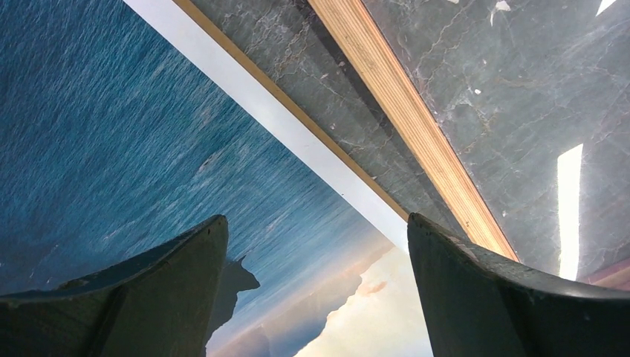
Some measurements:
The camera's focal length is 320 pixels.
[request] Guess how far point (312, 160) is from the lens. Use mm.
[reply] 190
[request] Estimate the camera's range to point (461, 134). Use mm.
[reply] 190
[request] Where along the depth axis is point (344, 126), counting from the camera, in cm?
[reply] 19
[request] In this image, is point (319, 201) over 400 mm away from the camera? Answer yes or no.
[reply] No.
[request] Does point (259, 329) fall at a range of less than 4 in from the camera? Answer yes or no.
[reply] No.
